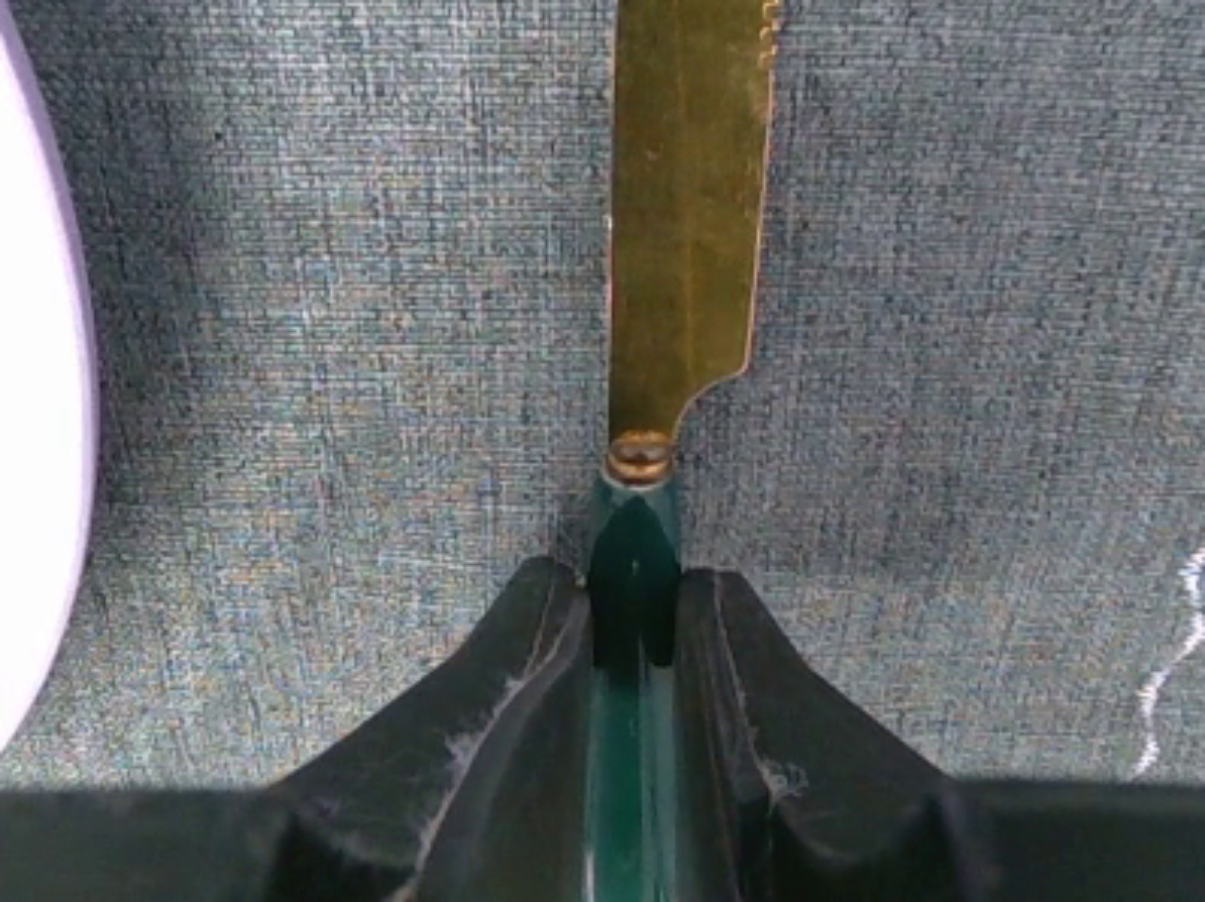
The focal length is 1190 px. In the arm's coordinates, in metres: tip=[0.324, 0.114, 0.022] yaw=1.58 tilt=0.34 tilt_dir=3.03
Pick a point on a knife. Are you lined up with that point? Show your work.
Knife: at (694, 125)
Going straight down, the gripper lands at: (635, 593)
Offset right in the image: about 0.007 m
Offset up in the image: about 0.059 m
Image right, in the arm's axes = (cos(yaw), sin(yaw)) = (cos(1.58), sin(1.58)) = (-0.009, 1.000)
Image up, in the arm's axes = (-sin(yaw), cos(yaw)) = (-1.000, -0.009)
Move = offset right * image right + offset up * image up = 0.007 * (-0.009, 1.000) + 0.059 * (-1.000, -0.009) = (-0.059, 0.006) m
Goal = tip + move = (0.324, 0.114) + (-0.059, 0.006) = (0.265, 0.120) m
Distance to move = sqrt((-0.059)^2 + 0.006^2) = 0.059 m
Lined up (within 0.02 m)? 0.059 >= 0.02, so no
